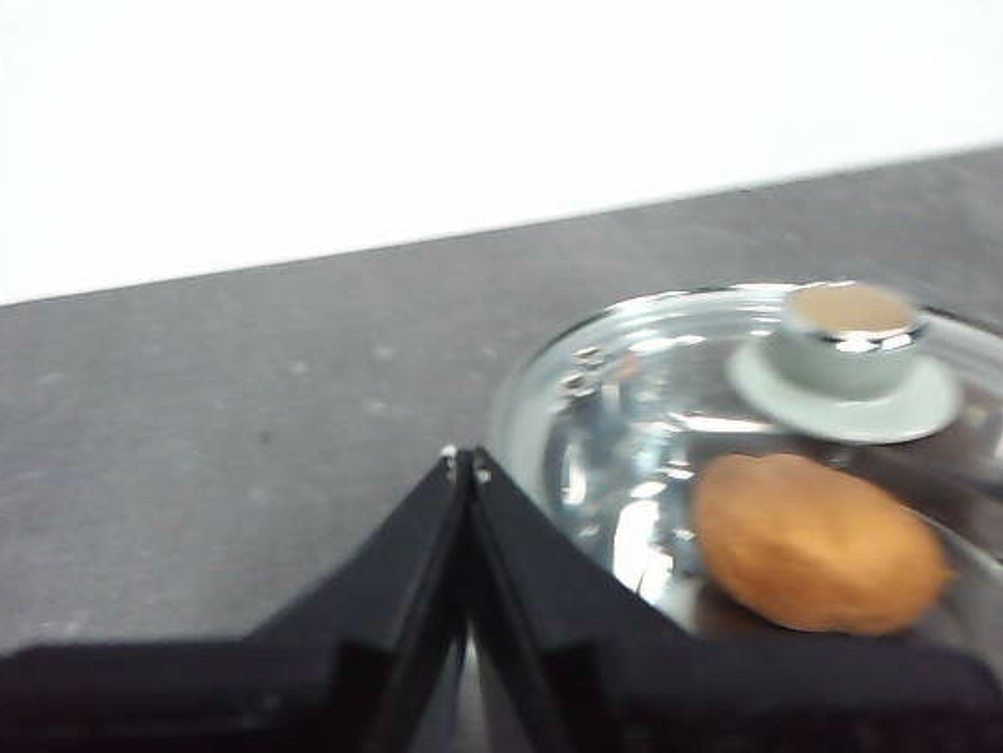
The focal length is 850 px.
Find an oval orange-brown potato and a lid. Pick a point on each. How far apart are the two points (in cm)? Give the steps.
Oval orange-brown potato: at (811, 546), depth: about 31.0 cm
Lid: at (611, 417), depth: about 37.3 cm
Gap in the image plane: about 7.2 cm
Depth gap = 37.3 - 31.0 = 6.3 cm
Distance = sqrt(gap in the image plane^2 + depth gap^2) = sqrt(7.2^2 + 6.3^2) = 9.6 cm
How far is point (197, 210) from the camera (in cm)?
77.9
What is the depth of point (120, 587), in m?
0.452
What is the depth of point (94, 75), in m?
0.703
